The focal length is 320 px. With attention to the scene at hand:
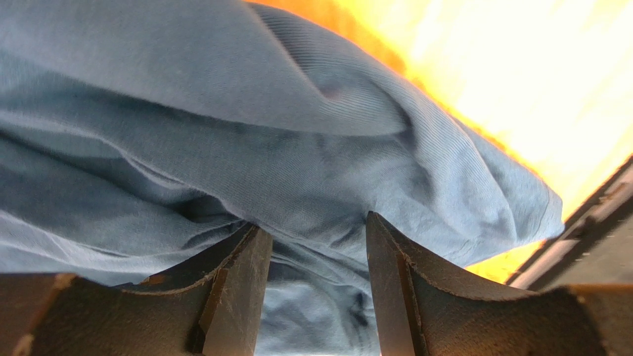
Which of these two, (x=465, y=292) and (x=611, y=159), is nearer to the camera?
(x=465, y=292)

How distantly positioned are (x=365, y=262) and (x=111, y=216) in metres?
0.113

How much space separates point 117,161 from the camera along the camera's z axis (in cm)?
11.9

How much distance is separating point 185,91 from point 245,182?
0.038 meters

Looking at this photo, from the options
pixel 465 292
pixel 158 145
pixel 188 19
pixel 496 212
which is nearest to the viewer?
pixel 465 292

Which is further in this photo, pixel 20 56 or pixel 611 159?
pixel 611 159

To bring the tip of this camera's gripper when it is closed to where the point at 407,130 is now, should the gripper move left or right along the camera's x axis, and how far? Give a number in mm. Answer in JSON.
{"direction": "right", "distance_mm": 33}

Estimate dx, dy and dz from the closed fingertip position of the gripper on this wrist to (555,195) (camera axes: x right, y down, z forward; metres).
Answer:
(0.116, -0.012, 0.008)

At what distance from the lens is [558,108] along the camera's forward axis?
0.423 feet

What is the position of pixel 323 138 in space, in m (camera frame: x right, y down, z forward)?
(0.001, -0.016, 0.122)

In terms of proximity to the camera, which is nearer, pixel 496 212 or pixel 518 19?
pixel 518 19

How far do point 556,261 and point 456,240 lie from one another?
12.1 centimetres

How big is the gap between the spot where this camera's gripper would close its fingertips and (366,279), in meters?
0.047

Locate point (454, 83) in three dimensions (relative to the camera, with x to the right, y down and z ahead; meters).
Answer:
(0.049, -0.036, 0.116)

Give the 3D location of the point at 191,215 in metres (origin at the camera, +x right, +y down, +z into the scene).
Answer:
(-0.054, 0.014, 0.134)

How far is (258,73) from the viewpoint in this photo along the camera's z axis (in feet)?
0.329

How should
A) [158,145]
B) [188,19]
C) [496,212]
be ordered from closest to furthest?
[188,19], [158,145], [496,212]

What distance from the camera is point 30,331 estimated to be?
30mm

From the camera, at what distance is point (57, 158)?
0.116 m

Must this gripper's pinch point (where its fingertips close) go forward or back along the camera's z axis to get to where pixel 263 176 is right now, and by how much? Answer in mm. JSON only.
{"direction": "back", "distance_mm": 26}

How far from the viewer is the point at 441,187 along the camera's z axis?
134 mm

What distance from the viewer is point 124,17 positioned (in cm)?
8.8

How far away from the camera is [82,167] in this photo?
4.70 inches

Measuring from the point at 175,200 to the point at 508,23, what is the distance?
0.136 m

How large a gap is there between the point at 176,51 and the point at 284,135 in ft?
0.145

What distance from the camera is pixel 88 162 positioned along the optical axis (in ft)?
0.387

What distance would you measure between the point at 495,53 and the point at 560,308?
10.1 centimetres
